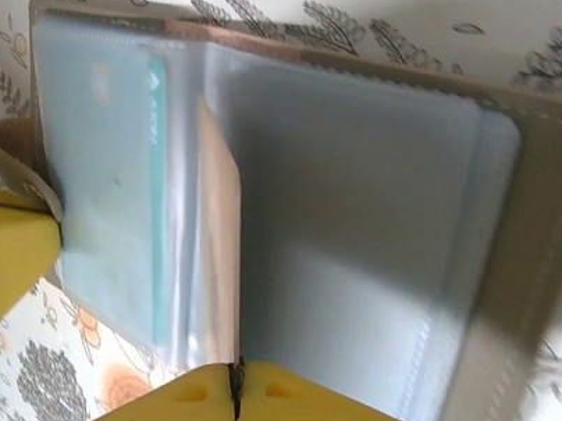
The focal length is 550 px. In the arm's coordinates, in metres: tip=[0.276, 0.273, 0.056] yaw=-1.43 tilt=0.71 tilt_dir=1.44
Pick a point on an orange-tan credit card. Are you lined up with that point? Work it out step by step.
Orange-tan credit card: at (221, 227)
Spot straight below the gripper: (339, 309)
Gap right in the image ~ -0.025 m
Gap up in the image ~ 0.018 m
Image right, in the arm's axes = (cos(yaw), sin(yaw)) = (cos(-1.43), sin(-1.43)) = (0.140, -0.990)
Image up, in the arm's axes = (-sin(yaw), cos(yaw)) = (0.990, 0.140)
Move = gap right * image right + gap up * image up = -0.025 * (0.140, -0.990) + 0.018 * (0.990, 0.140) = (0.014, 0.027) m
Target = tip + move = (0.276, 0.273) + (0.014, 0.027) = (0.290, 0.300) m
Distance to move = sqrt(0.014**2 + 0.027**2) = 0.030 m
Lined up (within 0.02 m)? 0.030 >= 0.02, so no
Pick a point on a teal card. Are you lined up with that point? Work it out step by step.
Teal card: at (153, 213)
Spot straight below the gripper: (339, 309)
Gap right in the image ~ -0.055 m
Gap up in the image ~ 0.014 m
Image right, in the arm's axes = (cos(yaw), sin(yaw)) = (cos(-1.43), sin(-1.43)) = (0.140, -0.990)
Image up, in the arm's axes = (-sin(yaw), cos(yaw)) = (0.990, 0.140)
Move = gap right * image right + gap up * image up = -0.055 * (0.140, -0.990) + 0.014 * (0.990, 0.140) = (0.006, 0.056) m
Target = tip + move = (0.276, 0.273) + (0.006, 0.056) = (0.282, 0.329) m
Distance to move = sqrt(0.006**2 + 0.056**2) = 0.056 m
Lined up (within 0.02 m)? 0.056 >= 0.02, so no
